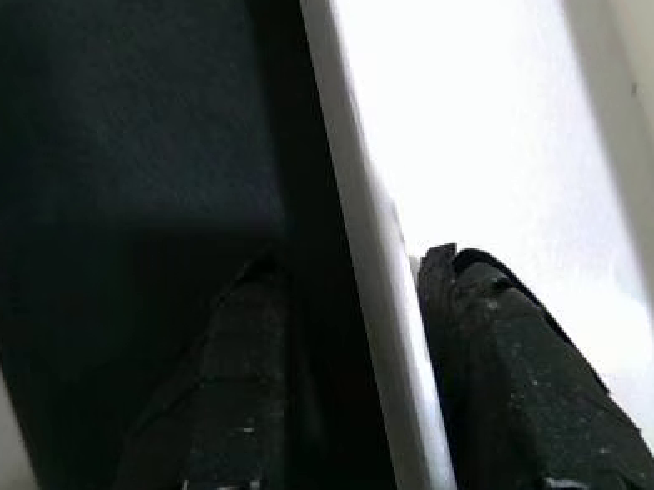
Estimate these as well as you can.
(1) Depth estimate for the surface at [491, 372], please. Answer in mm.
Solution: 73 mm
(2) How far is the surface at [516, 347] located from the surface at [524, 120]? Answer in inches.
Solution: 3.2 in
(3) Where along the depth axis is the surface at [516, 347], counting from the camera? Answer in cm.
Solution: 7.5 cm
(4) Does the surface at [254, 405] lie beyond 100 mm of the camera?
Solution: no
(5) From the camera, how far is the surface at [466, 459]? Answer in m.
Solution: 0.075 m
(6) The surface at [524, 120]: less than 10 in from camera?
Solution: yes
